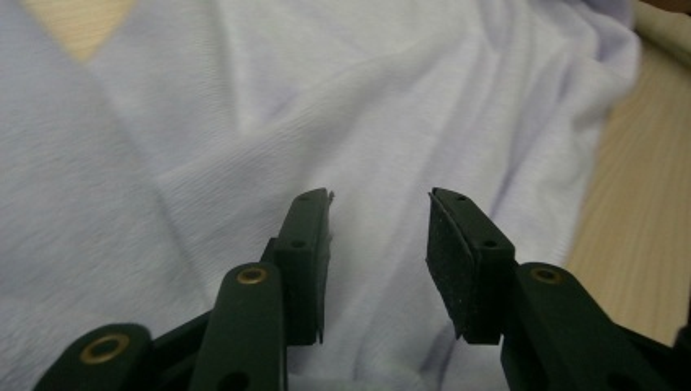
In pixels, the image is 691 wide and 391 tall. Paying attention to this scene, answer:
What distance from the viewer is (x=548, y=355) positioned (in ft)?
0.18

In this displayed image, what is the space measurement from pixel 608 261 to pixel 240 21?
0.24 m

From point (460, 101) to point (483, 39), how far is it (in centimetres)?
8.3

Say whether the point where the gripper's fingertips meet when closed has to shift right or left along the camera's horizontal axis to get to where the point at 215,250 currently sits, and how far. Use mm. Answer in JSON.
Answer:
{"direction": "left", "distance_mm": 56}

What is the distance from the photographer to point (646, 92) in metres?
0.32

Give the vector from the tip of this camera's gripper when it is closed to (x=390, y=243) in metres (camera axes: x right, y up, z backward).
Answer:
(0.009, -0.013, -0.036)

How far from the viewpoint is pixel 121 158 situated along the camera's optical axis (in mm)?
129

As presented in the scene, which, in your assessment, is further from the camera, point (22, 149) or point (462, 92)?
point (462, 92)

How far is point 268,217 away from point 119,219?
51mm

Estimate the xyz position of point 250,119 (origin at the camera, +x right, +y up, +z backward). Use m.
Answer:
(-0.043, 0.034, -0.159)

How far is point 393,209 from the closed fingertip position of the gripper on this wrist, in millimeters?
48

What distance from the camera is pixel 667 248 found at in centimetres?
21.4

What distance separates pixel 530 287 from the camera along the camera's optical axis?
2.61 inches

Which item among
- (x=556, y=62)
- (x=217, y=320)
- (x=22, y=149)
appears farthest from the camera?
(x=556, y=62)

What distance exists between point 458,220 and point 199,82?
13.1 centimetres

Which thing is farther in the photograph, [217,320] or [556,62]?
[556,62]

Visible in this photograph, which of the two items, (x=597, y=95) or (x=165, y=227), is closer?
(x=165, y=227)

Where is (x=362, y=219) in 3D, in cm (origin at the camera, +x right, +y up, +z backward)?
(0.7, -1.0, -15.5)

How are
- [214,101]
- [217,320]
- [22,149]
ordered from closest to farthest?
[217,320] → [22,149] → [214,101]

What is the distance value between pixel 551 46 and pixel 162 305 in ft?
1.08

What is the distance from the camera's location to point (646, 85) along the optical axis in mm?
323

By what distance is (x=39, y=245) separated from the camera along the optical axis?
10.8 cm

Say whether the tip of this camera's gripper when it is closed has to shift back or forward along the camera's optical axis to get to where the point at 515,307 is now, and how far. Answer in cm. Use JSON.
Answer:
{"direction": "back", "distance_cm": 4.4}

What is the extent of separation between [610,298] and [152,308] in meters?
0.21

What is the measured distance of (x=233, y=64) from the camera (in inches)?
6.75

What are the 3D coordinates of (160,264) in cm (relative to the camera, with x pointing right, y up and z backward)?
(-6.3, -2.3, -12.0)

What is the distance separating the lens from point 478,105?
0.22 metres
